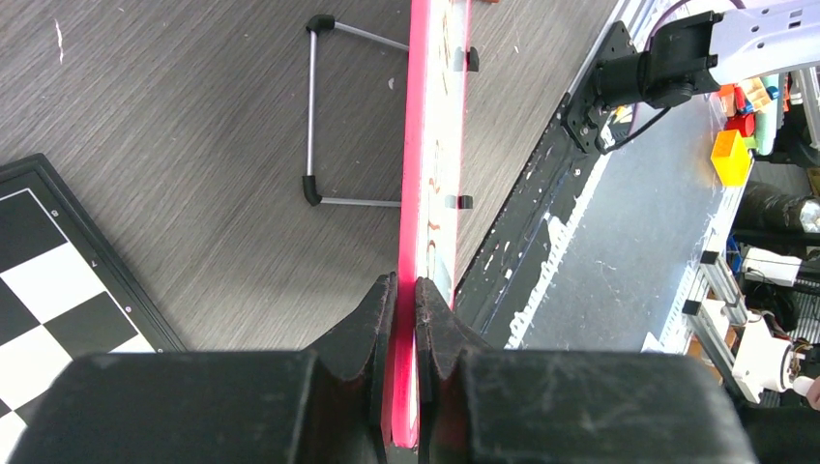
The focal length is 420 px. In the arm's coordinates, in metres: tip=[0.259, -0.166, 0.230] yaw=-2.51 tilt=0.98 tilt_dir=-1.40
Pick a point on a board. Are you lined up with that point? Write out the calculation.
Board: pixel (77, 309)
Where the gripper would land if lowered straight down: (253, 250)
Offset right in the picture ≈ -0.110 m
Offset up in the picture ≈ -0.031 m
Picture right, in the arm's axes = (cos(yaw), sin(yaw)) = (cos(-2.51), sin(-2.51)) = (-0.807, -0.590)
Picture up, in the arm's axes = (-sin(yaw), cos(yaw)) = (0.590, -0.807)
Move = offset right × picture right + offset up × picture up = -0.110 × (-0.807, -0.590) + (-0.031) × (0.590, -0.807) = (0.070, 0.090) m
New position = tip + move = (0.259, -0.166) + (0.070, 0.090) = (0.329, -0.076) m
Distance to move = √(0.070² + 0.090²) = 0.114 m
Lined up (within 0.02 m)? 0.114 ≥ 0.02, so no
